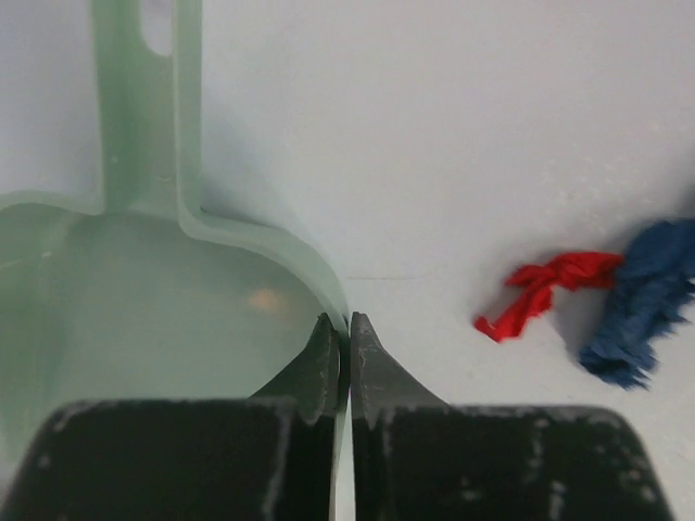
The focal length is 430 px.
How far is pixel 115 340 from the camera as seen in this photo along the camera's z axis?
0.530 feet

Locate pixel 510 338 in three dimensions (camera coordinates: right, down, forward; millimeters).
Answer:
(57, 27, 152)

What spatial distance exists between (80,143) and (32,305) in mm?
65

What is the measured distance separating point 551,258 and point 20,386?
0.210 meters

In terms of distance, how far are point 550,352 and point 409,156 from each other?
0.292 feet

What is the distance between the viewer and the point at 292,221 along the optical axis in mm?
153

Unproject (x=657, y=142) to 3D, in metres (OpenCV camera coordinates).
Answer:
(0.101, -0.040, 0.139)

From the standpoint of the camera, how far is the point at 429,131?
0.143 metres

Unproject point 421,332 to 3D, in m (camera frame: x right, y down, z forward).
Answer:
(0.027, 0.026, 0.160)

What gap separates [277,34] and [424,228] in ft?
0.268

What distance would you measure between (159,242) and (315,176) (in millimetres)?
62

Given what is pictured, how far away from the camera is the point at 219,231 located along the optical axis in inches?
5.92

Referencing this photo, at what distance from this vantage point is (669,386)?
15.7 centimetres

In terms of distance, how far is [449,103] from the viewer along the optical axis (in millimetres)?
141

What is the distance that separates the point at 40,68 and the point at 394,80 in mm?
124

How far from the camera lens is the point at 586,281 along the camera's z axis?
0.147 metres

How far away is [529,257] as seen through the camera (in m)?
0.150

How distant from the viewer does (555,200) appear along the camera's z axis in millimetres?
145
